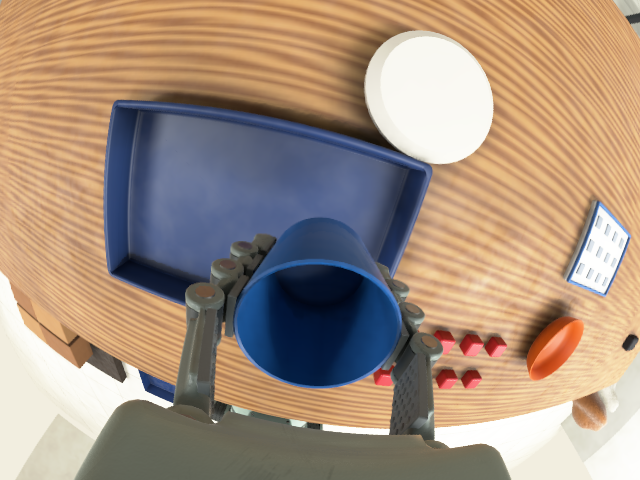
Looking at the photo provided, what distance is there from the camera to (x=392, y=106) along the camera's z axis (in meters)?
0.188

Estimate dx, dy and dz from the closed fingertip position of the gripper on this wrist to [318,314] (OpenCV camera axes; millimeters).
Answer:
(0, 25, 10)

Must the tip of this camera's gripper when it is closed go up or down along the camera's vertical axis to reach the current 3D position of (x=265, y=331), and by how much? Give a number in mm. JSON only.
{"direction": "down", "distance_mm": 24}

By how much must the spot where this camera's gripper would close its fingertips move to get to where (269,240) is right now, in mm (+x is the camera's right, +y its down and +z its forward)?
(-29, -21, 0)

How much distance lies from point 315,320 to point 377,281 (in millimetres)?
77

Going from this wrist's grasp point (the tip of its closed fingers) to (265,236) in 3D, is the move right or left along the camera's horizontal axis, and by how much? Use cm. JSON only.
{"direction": "left", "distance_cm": 3.2}

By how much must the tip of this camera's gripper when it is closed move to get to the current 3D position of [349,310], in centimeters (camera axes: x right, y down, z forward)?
(1.9, 2.1, 0.3)

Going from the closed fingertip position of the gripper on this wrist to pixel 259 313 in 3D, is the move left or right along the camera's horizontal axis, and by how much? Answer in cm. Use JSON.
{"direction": "left", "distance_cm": 3.0}

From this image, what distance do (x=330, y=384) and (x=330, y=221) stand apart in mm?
86

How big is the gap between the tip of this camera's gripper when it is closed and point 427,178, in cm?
14.0

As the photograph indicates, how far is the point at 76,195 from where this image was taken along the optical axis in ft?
0.884

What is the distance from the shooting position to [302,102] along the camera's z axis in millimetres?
237

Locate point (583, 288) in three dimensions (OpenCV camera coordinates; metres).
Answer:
(0.527, 0.097, 0.314)

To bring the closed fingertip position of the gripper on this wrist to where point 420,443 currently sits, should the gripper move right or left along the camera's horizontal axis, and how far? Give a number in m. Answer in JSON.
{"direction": "right", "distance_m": 0.023}

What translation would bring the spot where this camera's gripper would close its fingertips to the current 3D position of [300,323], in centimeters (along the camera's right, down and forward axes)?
(-1.1, 2.8, -0.2)

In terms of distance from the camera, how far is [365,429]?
5.589 feet

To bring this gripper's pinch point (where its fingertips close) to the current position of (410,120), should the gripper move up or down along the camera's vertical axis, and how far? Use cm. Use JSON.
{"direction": "up", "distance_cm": 12.2}

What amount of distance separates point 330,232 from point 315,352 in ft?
0.210

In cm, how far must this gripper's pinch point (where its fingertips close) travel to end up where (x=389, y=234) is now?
14.8

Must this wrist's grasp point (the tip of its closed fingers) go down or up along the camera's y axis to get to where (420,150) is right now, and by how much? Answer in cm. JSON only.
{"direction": "up", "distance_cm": 9.9}
